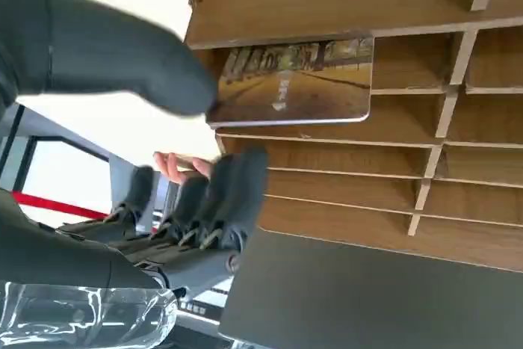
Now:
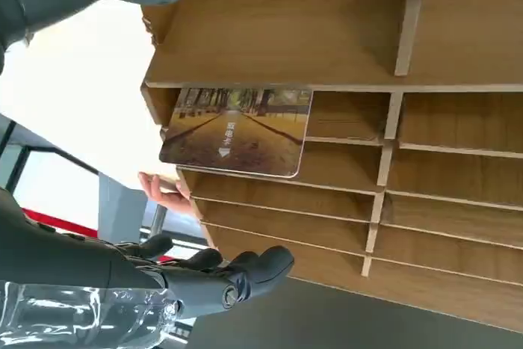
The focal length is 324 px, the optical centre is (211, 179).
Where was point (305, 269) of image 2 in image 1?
[345, 232]
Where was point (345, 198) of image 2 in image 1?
[395, 156]
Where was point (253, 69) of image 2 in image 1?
[307, 20]
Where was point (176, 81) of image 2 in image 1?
[221, 40]
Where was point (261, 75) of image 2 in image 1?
[316, 25]
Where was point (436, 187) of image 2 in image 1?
[502, 135]
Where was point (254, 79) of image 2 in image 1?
[309, 30]
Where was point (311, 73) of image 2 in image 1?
[373, 18]
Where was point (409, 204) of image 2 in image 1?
[465, 156]
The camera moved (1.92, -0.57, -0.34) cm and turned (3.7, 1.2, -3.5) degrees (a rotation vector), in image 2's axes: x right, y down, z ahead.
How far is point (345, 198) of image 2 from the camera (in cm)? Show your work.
Same point in image 1: (395, 156)
Lens distortion: small
Corrected for the turn = (395, 156) rotated by (-3.7, -1.2, 3.5) degrees = (386, 188)
Parallax in x = 386 - 345 = 41 px
Pixels from centre = 386 - 211 = 175 px
Depth = (focal length * move right - pixels from centre * move ahead) / parallax = (324 * 1.92 - 175 * (-0.34)) / 41 = (622.08 - (-59.5)) / 41 = 681.58 / 41 = 16.6 cm
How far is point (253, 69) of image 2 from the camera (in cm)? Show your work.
Same point in image 1: (307, 20)
Lens distortion: small
Corrected for the turn = (307, 20) rotated by (-3.7, -1.2, 3.5) degrees = (306, 52)
Parallax in x = 306 - 253 = 53 px
Pixels from centre = 306 - 211 = 95 px
Depth = (focal length * move right - pixels from centre * move ahead) / parallax = (324 * 1.92 - 95 * (-0.34)) / 53 = (622.08 - (-32.3)) / 53 = 654.38 / 53 = 12.3 cm
